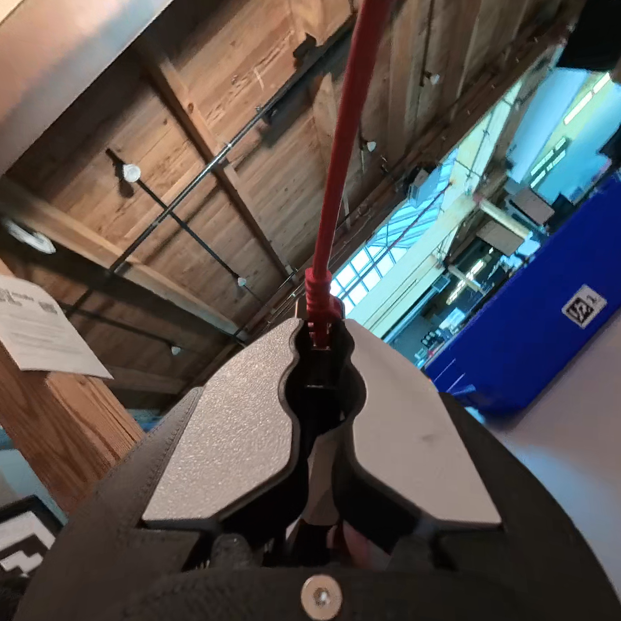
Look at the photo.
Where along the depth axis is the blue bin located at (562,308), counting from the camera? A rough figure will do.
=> Approx. 0.4 m.
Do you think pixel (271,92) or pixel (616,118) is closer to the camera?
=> Pixel (271,92).
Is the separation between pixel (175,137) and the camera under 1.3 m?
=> No.
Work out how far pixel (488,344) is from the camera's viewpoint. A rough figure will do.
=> Approx. 0.4 m.
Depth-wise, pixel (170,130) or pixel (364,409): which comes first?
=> Pixel (364,409).
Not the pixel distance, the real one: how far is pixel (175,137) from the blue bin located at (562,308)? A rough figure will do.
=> Approx. 3.3 m.
